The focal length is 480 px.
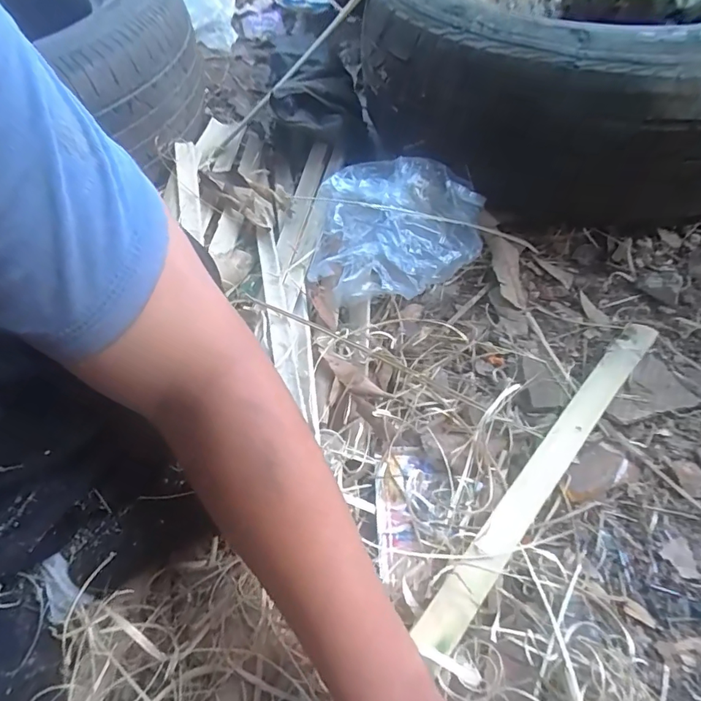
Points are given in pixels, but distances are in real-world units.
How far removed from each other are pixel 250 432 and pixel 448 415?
23.1cm

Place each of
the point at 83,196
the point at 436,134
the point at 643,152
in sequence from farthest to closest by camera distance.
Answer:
the point at 436,134 > the point at 643,152 > the point at 83,196

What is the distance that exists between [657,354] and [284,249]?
41.3 centimetres

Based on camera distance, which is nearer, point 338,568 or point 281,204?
point 338,568

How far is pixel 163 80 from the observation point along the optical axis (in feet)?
1.93

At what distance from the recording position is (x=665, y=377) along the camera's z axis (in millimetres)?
461

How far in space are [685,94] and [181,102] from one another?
58.3cm

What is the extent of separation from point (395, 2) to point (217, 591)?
0.64 metres

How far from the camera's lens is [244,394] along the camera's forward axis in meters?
0.25

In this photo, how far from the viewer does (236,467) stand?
241 millimetres

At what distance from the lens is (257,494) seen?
242mm

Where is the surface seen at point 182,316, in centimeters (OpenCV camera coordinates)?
(-8.2, -1.7, 23.5)

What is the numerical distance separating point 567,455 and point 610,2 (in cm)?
76.2

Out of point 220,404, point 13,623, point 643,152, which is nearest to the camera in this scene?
point 220,404

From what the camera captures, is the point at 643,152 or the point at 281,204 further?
the point at 281,204

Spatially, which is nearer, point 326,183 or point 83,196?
point 83,196

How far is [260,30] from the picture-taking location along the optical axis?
1068 millimetres

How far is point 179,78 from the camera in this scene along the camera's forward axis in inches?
24.90

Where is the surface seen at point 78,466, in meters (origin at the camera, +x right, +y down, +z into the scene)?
(-0.165, 0.071, 0.290)

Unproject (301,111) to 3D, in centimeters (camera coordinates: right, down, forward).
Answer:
(-6.5, -31.7, 63.2)

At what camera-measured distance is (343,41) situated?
959 mm

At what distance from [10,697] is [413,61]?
64.1 cm

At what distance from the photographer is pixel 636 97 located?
439mm
